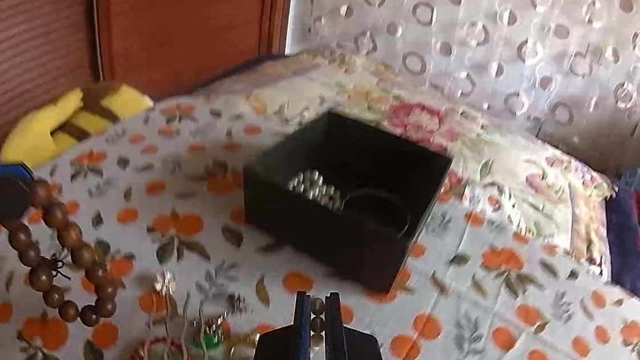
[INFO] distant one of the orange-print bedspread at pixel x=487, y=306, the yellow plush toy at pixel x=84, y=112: The yellow plush toy.
